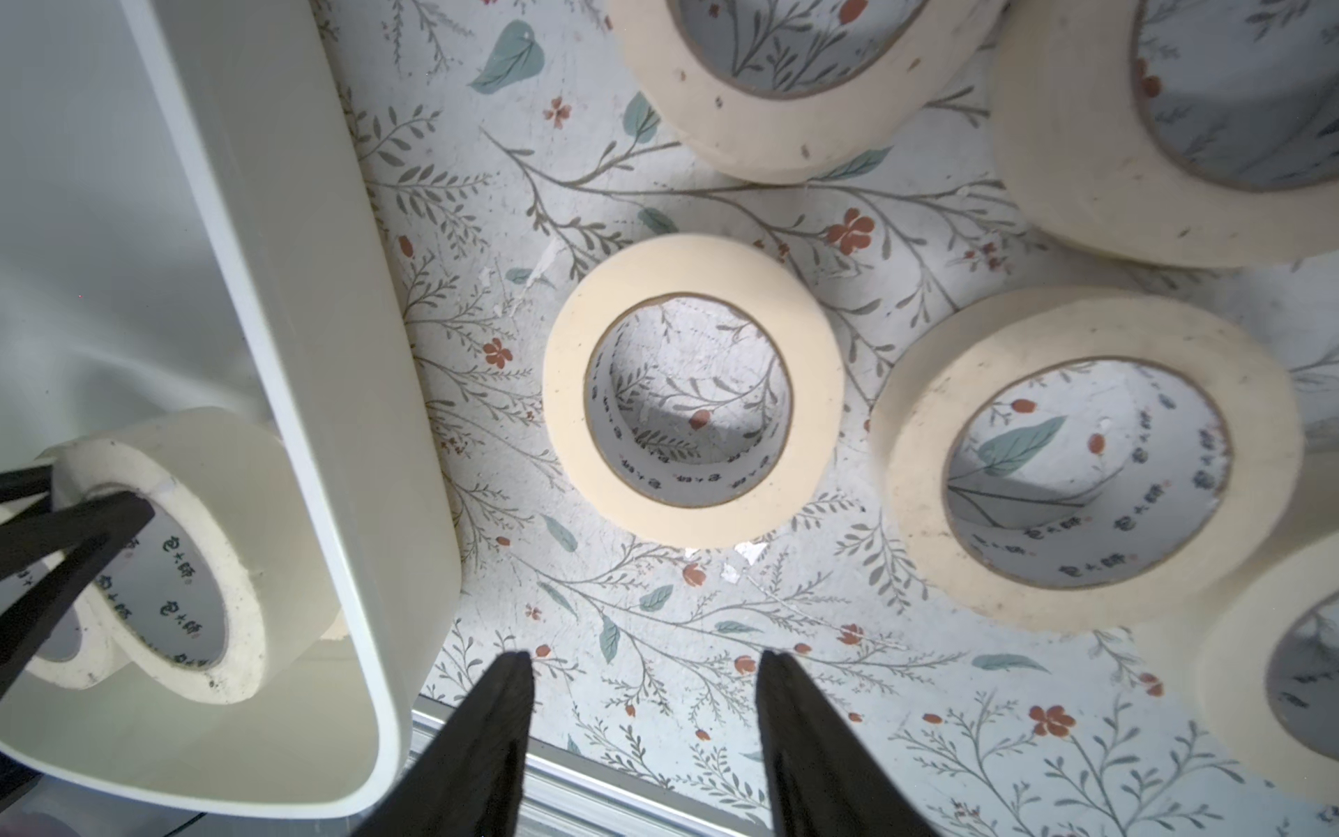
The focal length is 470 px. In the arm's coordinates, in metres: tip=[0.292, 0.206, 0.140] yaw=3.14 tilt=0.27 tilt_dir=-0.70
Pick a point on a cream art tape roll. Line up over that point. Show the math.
Cream art tape roll: at (1085, 431)
Going straight down, the gripper lands at: (713, 443)
Gap right in the image ≈ 0.147 m
Gap up in the image ≈ 0.015 m
Image right, in the arm's axes = (cos(yaw), sin(yaw)) = (cos(3.14), sin(3.14)) = (-1.000, 0.002)
Image up, in the arm's axes = (-sin(yaw), cos(yaw)) = (-0.002, -1.000)
Move = gap right × image right + gap up × image up = 0.147 × (-1.000, 0.002) + 0.015 × (-0.002, -1.000) = (-0.147, -0.015) m
New position = tip + move = (0.292, 0.206) + (-0.147, -0.015) = (0.145, 0.191) m
Distance to move = √((-0.147)² + (-0.015)²) = 0.148 m
Already lined up (within 0.02 m)? 0.148 ≥ 0.02, so no
